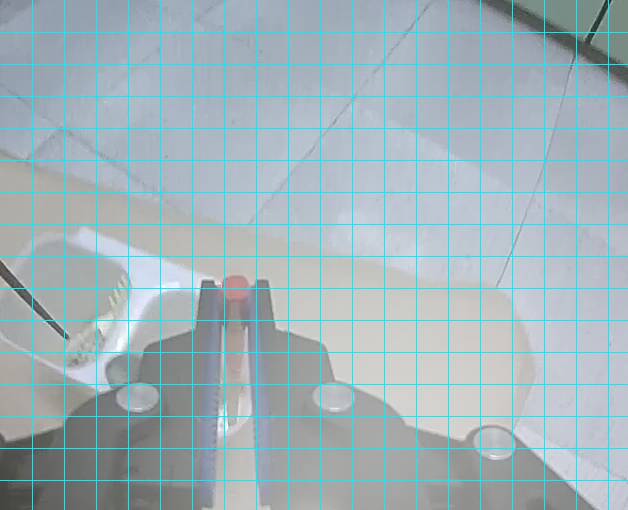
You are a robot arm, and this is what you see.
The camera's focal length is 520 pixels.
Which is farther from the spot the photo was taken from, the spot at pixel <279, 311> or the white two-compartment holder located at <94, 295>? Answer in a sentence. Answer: Ranking the spot at pixel <279, 311> and the white two-compartment holder located at <94, 295> by depth, the farther comes out as the spot at pixel <279, 311>.
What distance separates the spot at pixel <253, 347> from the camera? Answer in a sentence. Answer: The distance from the camera to the spot at pixel <253, 347> is 11 centimeters.
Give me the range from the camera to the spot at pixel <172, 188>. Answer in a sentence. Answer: The spot at pixel <172, 188> has a depth from the camera of 103 centimeters.
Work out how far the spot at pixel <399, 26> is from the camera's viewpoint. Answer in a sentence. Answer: Measured from the camera, the spot at pixel <399, 26> is 137 centimeters away.
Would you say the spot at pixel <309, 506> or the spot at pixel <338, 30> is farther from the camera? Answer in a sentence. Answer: Of the spot at pixel <309, 506> and the spot at pixel <338, 30>, the one farther from the camera is the spot at pixel <338, 30>.
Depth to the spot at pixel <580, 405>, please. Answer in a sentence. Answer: The distance from the camera to the spot at pixel <580, 405> is 92 centimeters.
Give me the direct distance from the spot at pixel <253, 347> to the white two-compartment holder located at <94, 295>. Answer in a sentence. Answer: The Euclidean distance from the spot at pixel <253, 347> to the white two-compartment holder located at <94, 295> measures 22 centimeters.
